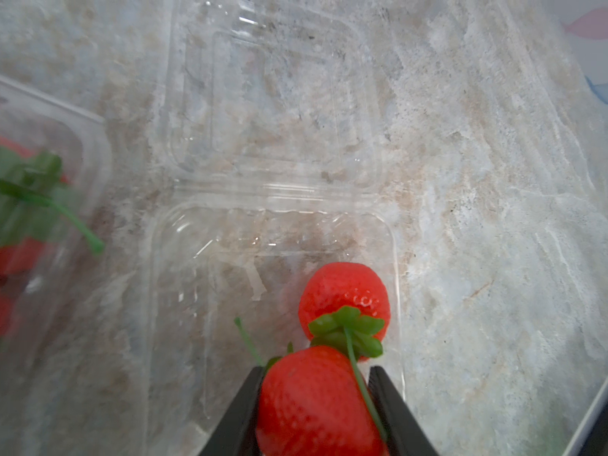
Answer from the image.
Is the strawberry at (314,410) less than 50mm out from the lens? Format: JSON
Answer:
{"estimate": false}
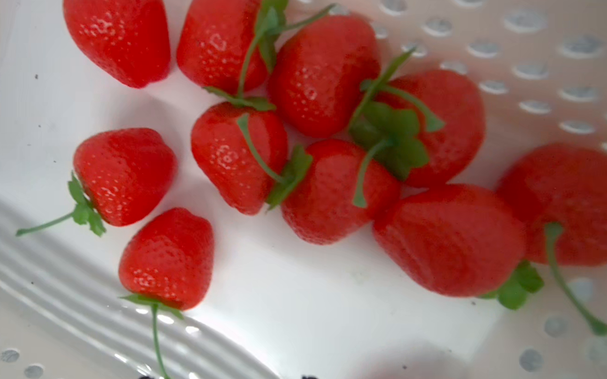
Is the spot at pixel (140,143) less than 300mm out from the lens? Format: JSON
Answer:
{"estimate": true}
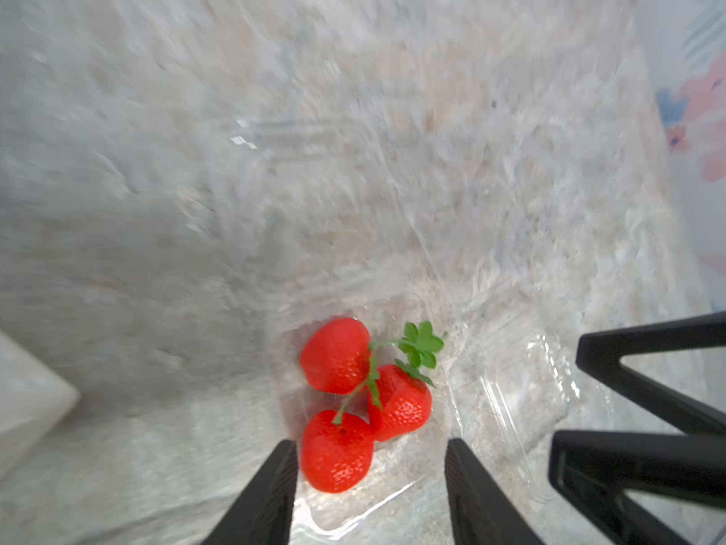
Is the punnet at (335,522) less than 100mm out from the lens? Format: JSON
Answer:
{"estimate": false}
